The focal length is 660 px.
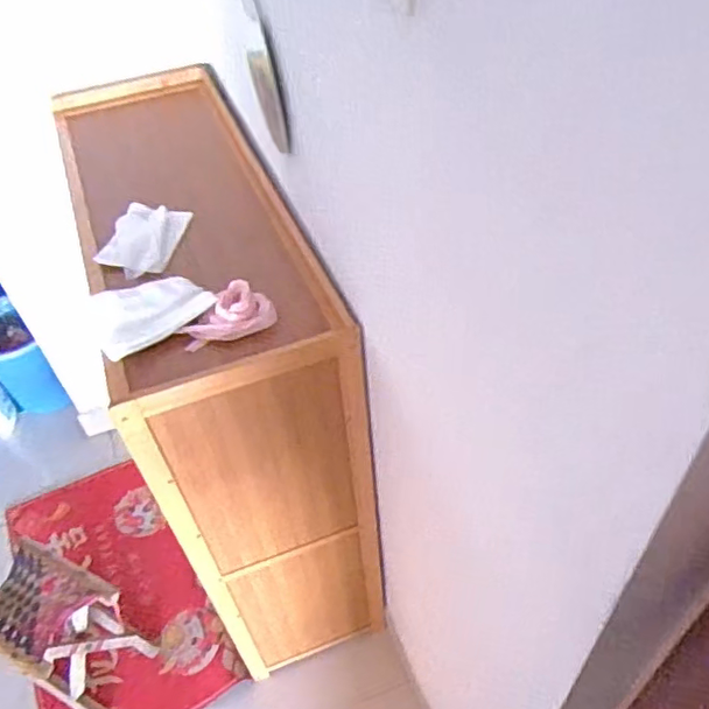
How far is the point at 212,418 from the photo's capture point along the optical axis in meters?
0.841

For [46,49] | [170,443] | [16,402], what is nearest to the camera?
[170,443]

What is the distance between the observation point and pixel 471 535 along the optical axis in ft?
3.859

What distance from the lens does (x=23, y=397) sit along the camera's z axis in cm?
202.2

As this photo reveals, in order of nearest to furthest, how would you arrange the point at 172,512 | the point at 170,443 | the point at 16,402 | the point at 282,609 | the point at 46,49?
the point at 170,443
the point at 172,512
the point at 282,609
the point at 46,49
the point at 16,402

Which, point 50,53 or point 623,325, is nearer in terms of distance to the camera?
point 623,325

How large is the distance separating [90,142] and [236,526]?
0.806 metres

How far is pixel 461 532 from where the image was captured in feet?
3.878

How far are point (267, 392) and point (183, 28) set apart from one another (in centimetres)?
135.0

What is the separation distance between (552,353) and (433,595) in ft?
1.733

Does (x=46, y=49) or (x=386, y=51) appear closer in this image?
(x=386, y=51)

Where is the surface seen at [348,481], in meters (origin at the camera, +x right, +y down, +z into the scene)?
(-0.009, 0.206, 1.042)

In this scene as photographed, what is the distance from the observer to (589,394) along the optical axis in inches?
42.55

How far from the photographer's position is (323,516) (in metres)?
1.080

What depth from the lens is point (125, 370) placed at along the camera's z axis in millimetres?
845

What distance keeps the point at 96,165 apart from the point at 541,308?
0.850 metres

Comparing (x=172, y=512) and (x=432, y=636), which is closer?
(x=172, y=512)

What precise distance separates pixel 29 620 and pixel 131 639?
0.757 feet

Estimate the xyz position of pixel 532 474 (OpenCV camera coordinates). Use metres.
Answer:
(0.309, 0.210, 1.121)

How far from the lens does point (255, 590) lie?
1.166 m

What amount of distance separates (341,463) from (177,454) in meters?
0.258

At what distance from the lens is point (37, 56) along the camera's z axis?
1.575 meters

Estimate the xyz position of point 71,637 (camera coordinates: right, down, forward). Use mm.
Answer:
(-595, 598, 1339)
